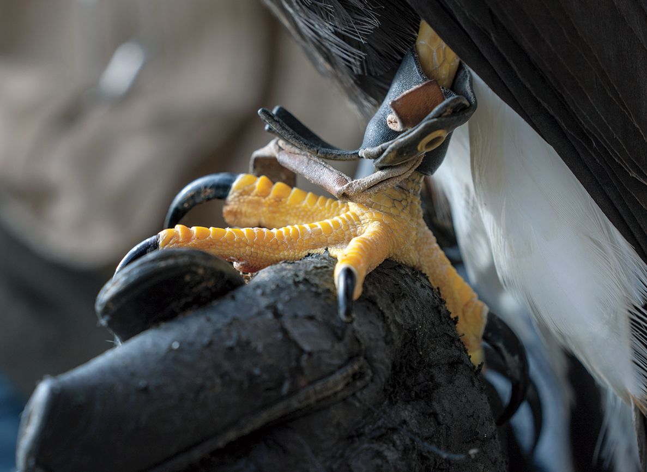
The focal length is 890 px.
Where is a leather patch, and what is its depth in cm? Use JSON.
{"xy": [414, 105], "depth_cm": 25.7}
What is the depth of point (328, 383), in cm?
23.0
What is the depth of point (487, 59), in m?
0.25
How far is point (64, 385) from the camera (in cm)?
21.8
